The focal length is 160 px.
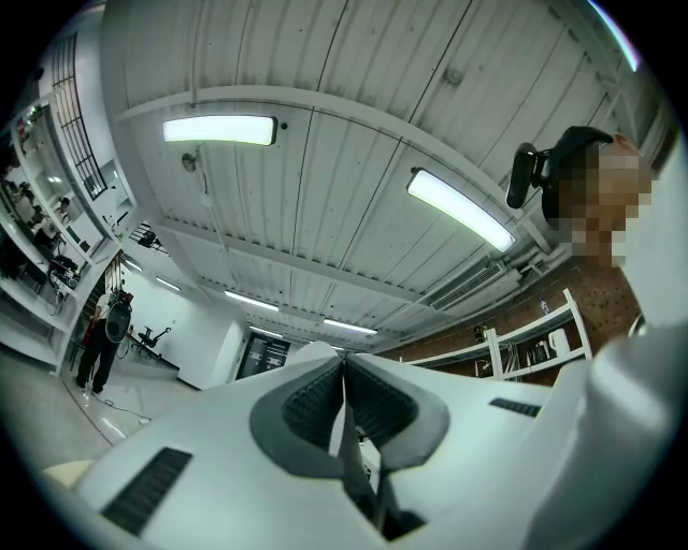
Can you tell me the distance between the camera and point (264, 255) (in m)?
2.250

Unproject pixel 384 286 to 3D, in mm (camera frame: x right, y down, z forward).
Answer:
(669, 182, 2647)

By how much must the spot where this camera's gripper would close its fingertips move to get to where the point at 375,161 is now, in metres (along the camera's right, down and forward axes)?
(0.271, -1.049, 1.136)

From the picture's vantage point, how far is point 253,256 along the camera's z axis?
2224 mm

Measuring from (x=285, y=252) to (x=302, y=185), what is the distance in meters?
1.137

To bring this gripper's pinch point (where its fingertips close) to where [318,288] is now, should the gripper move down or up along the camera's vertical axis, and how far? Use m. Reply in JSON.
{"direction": "down", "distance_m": 0.203}

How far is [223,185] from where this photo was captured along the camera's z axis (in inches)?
60.98

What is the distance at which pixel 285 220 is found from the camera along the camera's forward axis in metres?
1.922

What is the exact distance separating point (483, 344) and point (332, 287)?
252.6 cm

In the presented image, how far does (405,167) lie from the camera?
1.234 m

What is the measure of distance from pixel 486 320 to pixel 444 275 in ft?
4.077

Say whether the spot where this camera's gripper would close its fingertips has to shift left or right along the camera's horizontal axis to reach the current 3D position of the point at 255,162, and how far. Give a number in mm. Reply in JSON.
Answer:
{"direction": "left", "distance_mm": 899}

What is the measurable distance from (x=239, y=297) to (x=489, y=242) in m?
4.093

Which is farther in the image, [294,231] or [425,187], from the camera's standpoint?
[294,231]

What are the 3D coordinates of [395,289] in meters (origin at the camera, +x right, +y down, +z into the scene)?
(0.867, 0.241, 2.685)

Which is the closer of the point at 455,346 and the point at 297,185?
the point at 297,185

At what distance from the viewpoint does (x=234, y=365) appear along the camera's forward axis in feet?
13.575

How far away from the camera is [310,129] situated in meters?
1.076

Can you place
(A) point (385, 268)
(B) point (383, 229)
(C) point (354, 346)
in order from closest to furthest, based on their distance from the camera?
(B) point (383, 229) < (A) point (385, 268) < (C) point (354, 346)

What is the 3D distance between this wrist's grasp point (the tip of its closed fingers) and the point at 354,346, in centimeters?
582.9

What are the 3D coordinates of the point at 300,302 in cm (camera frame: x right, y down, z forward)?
(-102.8, 64.6, 377.9)

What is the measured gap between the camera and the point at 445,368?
277.7cm

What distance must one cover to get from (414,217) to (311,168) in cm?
116.9

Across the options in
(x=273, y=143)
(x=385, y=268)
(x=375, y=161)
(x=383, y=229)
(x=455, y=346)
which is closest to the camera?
(x=273, y=143)

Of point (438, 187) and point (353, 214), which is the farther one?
point (353, 214)

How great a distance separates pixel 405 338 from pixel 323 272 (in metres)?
3.398

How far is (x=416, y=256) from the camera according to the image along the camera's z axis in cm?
208.8
